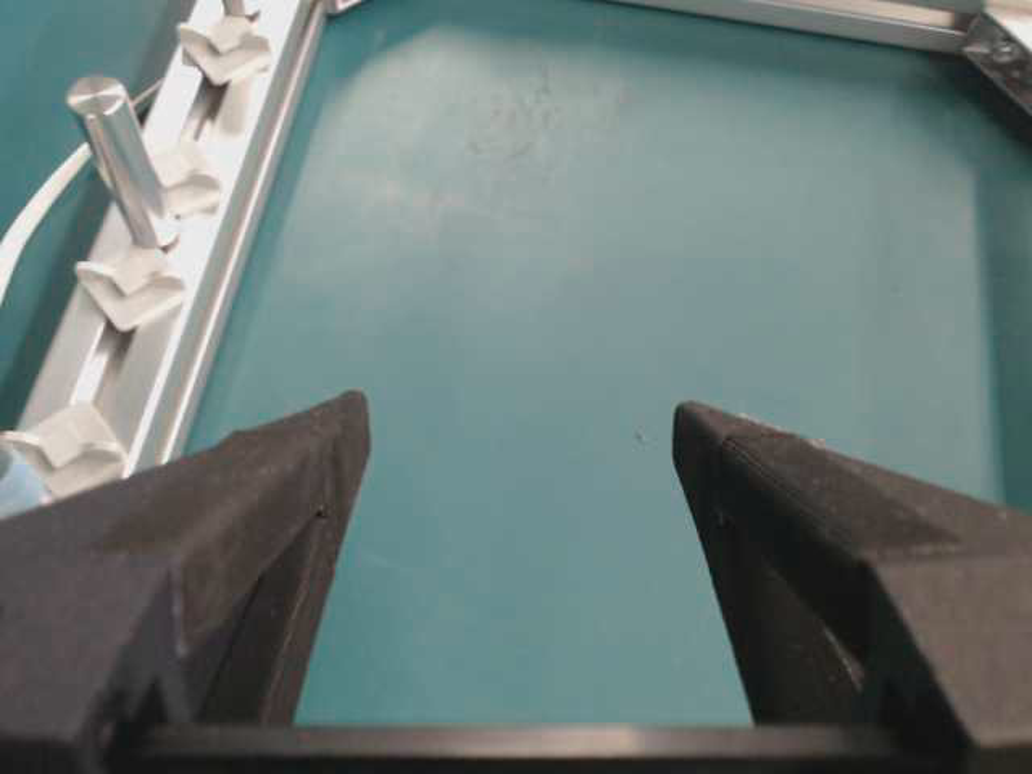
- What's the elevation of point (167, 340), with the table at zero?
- 1.3 in
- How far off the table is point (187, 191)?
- 1.4 in
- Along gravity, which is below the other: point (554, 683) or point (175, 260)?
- Point (554, 683)
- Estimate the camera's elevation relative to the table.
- 10.3 in
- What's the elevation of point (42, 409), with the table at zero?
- 1.2 in
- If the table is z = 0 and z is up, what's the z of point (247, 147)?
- 1.2 in
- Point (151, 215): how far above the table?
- 1.8 in
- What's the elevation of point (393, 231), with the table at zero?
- 0.0 in
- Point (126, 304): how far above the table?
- 1.4 in
